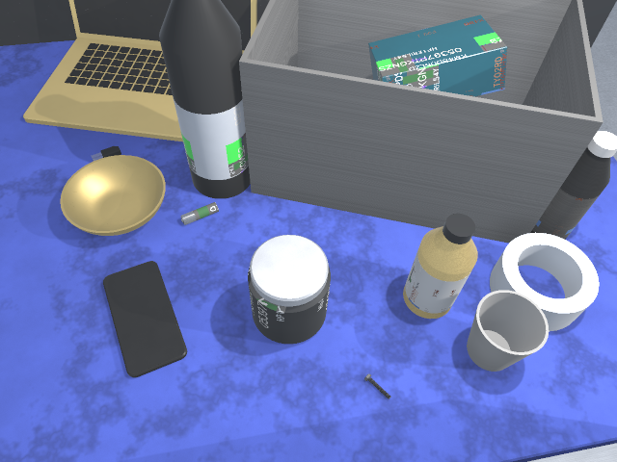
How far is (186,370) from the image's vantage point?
573 millimetres

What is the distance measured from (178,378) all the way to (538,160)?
1.537ft

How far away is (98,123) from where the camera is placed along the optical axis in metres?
0.784

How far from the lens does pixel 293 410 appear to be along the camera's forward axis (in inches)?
21.66

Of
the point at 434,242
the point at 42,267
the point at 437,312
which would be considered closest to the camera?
the point at 434,242

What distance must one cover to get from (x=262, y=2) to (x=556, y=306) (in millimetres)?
848

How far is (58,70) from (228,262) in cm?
48.7

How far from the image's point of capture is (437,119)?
553 mm

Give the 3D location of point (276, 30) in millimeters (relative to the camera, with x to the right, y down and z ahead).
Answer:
(-42, -259, 656)

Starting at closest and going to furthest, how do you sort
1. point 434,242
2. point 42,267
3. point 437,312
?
point 434,242
point 437,312
point 42,267

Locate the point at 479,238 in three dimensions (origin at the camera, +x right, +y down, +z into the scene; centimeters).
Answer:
(23.3, 1.0, 69.3)

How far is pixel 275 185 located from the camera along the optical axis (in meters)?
0.702

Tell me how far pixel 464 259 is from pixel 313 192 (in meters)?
0.242

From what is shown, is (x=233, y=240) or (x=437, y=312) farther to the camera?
(x=233, y=240)

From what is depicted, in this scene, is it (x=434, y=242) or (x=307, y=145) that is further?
(x=307, y=145)

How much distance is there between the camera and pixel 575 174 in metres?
0.593

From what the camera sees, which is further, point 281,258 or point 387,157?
point 387,157

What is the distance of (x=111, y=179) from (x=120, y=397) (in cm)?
31.1

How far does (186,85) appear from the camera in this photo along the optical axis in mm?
563

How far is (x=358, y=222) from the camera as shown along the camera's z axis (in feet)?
2.304

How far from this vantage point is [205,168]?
0.671 meters

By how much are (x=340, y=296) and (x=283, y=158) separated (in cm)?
19.1

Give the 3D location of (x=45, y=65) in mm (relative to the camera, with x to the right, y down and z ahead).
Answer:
(-455, -286, 881)
